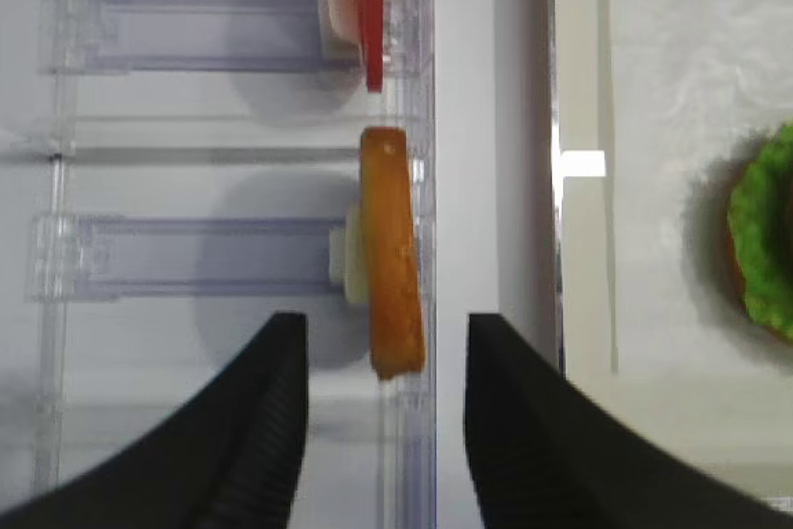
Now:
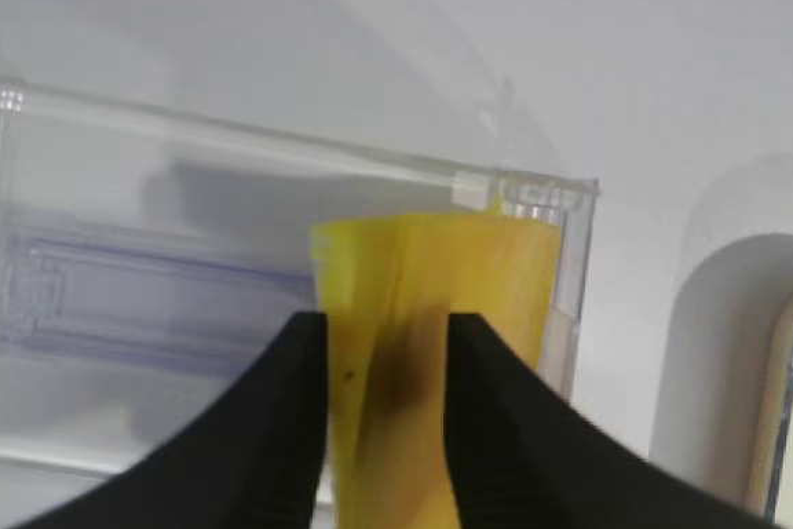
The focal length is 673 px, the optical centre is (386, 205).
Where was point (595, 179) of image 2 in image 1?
out of view
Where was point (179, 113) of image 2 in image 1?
out of view
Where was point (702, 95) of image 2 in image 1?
out of view
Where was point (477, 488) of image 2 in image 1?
on the gripper
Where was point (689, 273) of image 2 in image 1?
out of view
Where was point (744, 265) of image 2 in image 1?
out of view
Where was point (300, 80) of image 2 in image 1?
out of view
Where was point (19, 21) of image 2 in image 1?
out of view
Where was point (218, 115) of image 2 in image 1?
out of view
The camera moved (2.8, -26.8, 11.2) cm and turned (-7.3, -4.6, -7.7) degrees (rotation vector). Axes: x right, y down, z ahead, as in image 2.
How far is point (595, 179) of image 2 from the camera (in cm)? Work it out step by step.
Match in image 1: out of view, so can't triangulate
Estimated depth ≈ 19.5 cm
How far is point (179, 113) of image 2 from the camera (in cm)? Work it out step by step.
Match in image 1: out of view, so can't triangulate
Estimated depth ≈ 20.2 cm
